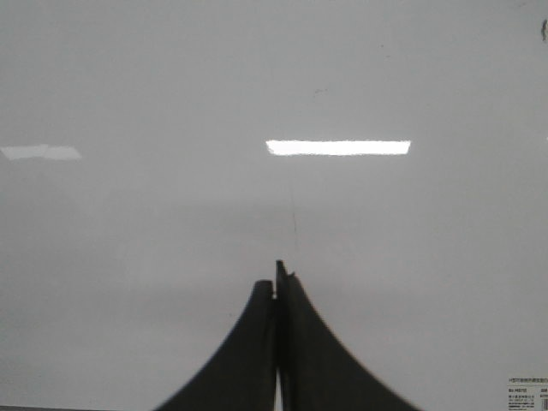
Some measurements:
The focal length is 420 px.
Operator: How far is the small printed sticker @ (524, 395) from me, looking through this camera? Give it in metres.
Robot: The depth is 0.316 m.
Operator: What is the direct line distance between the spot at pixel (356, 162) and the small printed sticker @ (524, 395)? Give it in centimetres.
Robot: Somewhere around 21.4 cm.
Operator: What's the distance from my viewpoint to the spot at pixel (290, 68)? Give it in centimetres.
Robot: It's roughly 31.1 cm from the lens.
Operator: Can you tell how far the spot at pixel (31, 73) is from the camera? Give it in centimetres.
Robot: It's about 33.1 cm away.
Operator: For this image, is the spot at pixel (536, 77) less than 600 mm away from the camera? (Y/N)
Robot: Y
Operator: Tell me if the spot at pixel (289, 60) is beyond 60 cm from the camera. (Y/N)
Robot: N
